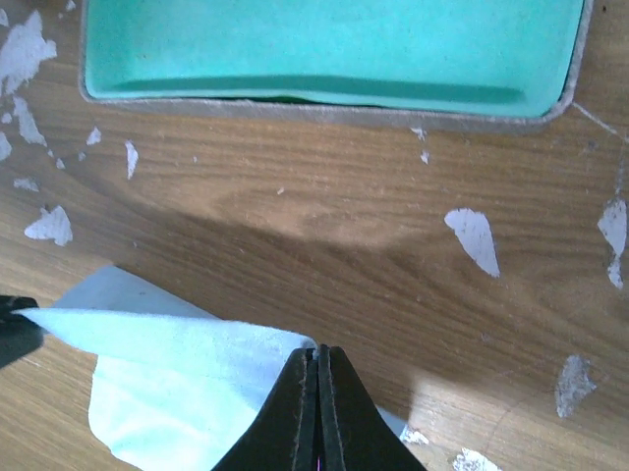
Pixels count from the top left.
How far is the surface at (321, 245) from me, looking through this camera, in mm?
Approx. 130 millimeters.
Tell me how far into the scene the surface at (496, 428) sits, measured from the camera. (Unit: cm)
Approx. 11.3 centimeters.
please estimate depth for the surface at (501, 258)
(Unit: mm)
Approx. 110 millimeters.
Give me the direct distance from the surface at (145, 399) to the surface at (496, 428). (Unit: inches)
Approx. 5.4 inches.
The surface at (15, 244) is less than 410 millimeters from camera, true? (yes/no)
Yes.
